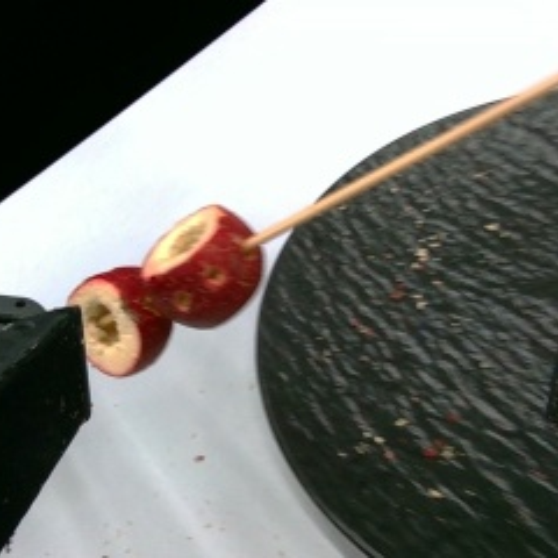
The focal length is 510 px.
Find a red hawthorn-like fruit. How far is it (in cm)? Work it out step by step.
Location: (201, 270)
Endpoints: (167, 232), (241, 306)
Size in pixels = √((241 - 167)² + (306 - 232)²) = 105 px
Actual size ≈ 3.0 cm
Depth = focal length × actual size / size in pixels = 510 × 3.0 / 105 = 14.6 cm
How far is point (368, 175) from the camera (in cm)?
22.9
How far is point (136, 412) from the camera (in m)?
0.233
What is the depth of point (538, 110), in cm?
21.9
